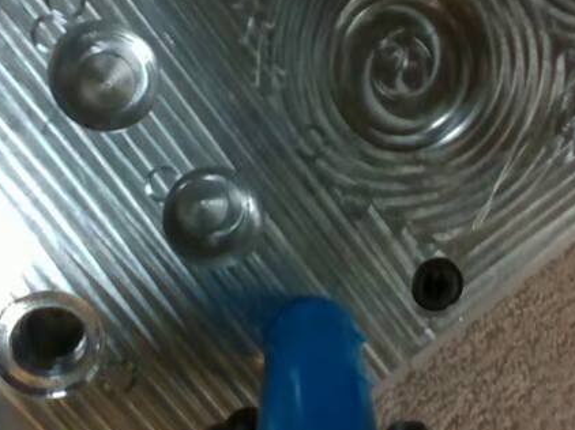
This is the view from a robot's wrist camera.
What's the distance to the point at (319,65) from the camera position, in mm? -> 151 mm.
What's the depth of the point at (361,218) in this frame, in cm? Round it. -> 16 cm.
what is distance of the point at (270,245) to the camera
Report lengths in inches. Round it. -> 6 in.
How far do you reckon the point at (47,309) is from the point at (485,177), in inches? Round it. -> 3 in.
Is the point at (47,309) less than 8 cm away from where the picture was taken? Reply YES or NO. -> NO.
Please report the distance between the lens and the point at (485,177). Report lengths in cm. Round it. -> 16 cm.
